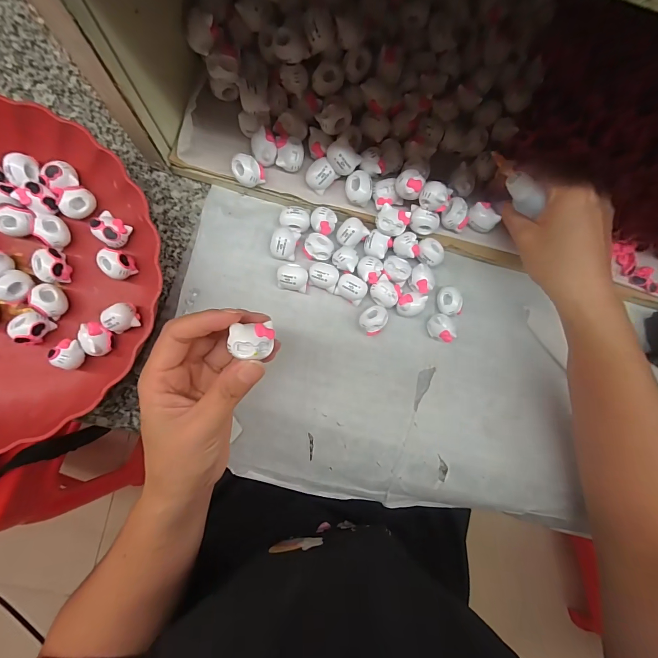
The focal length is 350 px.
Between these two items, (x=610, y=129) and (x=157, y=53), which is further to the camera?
(x=610, y=129)

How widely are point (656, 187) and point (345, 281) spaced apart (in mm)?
294

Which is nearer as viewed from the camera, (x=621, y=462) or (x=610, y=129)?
(x=621, y=462)

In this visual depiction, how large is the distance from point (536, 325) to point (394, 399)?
0.481 feet

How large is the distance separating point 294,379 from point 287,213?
0.448 ft

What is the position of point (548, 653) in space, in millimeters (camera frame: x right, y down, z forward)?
(498, 736, 763)

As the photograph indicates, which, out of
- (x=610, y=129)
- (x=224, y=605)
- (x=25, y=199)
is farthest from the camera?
(x=610, y=129)

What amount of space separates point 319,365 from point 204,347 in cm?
10.2

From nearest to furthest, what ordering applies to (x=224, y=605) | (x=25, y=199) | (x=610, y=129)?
(x=224, y=605)
(x=25, y=199)
(x=610, y=129)

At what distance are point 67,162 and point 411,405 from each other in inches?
13.41

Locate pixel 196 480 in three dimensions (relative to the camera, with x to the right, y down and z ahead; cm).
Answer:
(-7.6, 8.7, 20.0)

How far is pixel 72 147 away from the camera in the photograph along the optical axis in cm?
27.4

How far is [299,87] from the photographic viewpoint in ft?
0.905

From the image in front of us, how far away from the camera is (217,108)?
29.9 cm

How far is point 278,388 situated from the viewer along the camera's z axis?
0.956ft

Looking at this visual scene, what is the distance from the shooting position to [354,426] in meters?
0.295

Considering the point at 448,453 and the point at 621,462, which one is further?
the point at 448,453

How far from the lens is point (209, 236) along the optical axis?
294mm

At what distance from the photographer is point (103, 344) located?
0.273 m

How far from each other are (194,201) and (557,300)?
0.298m

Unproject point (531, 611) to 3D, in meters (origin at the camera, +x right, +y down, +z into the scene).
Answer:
(0.483, 0.674, 0.805)

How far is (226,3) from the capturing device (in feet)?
0.869

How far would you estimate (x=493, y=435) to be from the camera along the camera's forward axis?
0.307 metres
